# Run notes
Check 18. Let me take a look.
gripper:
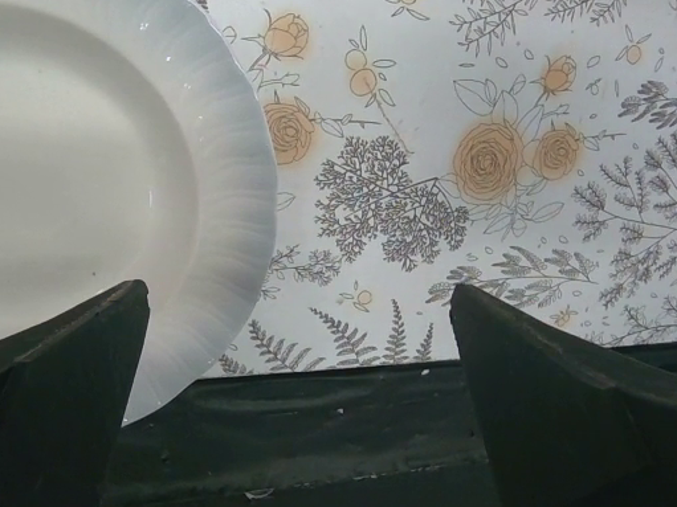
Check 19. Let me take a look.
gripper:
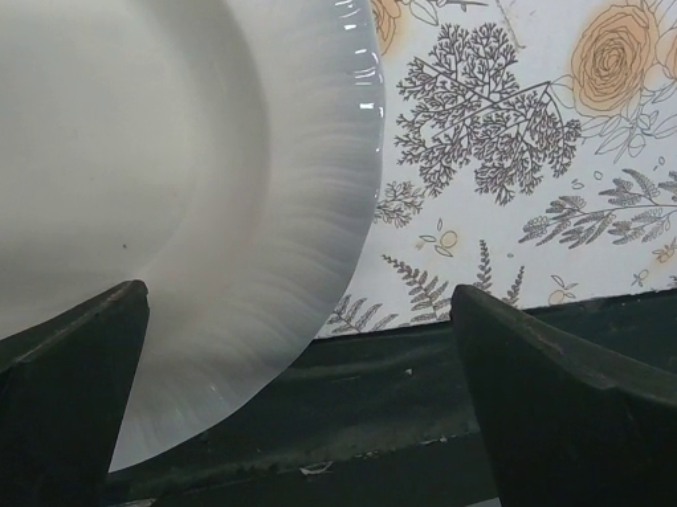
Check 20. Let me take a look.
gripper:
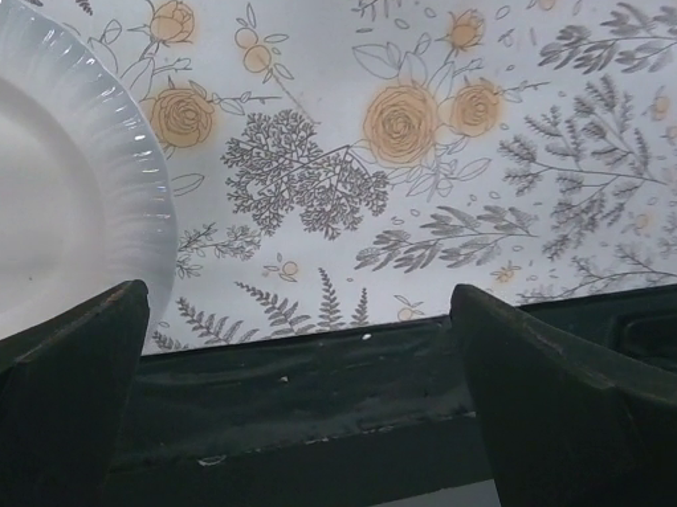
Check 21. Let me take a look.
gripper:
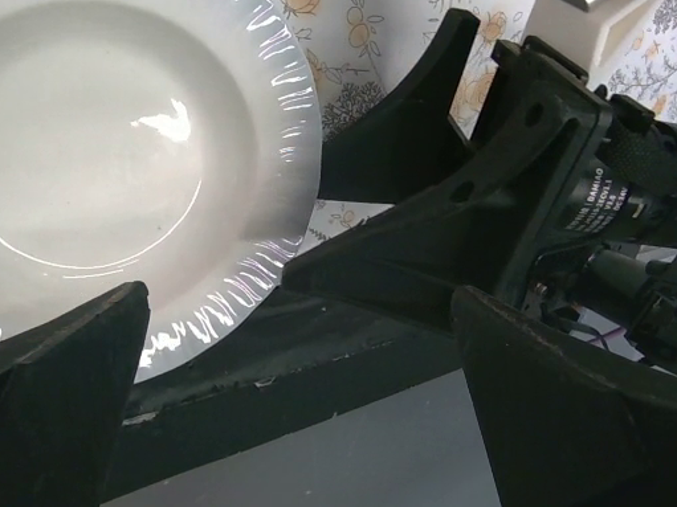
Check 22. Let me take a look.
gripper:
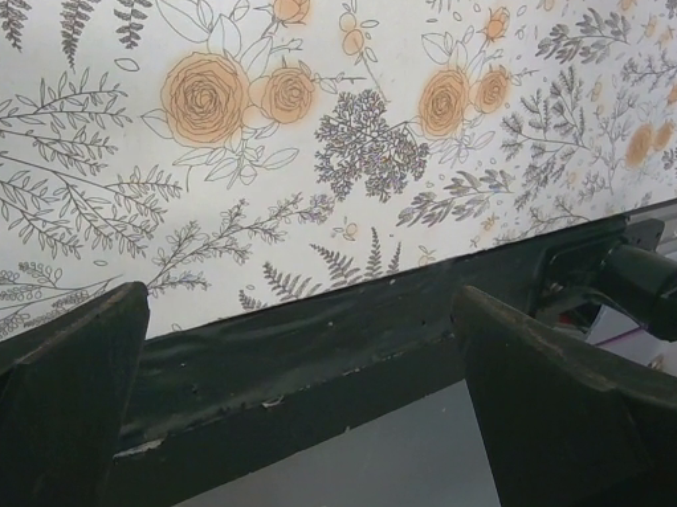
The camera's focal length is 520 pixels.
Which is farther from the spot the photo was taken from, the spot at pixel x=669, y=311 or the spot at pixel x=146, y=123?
spot at pixel x=669, y=311
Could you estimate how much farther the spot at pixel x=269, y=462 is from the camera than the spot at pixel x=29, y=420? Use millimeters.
260
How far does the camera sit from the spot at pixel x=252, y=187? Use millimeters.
249
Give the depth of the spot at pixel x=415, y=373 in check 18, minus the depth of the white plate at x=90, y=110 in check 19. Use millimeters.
159
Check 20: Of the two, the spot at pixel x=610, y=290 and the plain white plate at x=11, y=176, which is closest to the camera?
plain white plate at x=11, y=176
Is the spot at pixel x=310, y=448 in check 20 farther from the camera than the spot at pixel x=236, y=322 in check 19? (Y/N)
Y
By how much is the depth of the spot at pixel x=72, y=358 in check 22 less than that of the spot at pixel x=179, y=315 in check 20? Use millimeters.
154
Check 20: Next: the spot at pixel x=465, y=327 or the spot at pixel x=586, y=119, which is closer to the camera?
spot at pixel x=465, y=327
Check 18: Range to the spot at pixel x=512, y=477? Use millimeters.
113
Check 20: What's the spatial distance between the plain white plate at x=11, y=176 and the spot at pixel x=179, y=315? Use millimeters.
97
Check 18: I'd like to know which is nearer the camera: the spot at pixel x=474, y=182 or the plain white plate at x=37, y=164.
plain white plate at x=37, y=164
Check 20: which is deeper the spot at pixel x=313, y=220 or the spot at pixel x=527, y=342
spot at pixel x=313, y=220
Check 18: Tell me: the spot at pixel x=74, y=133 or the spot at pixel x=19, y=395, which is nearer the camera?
spot at pixel x=19, y=395
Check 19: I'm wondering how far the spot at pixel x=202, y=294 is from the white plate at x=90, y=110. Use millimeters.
57
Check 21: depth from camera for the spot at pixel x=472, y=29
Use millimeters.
234
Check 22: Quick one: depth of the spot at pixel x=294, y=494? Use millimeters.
377
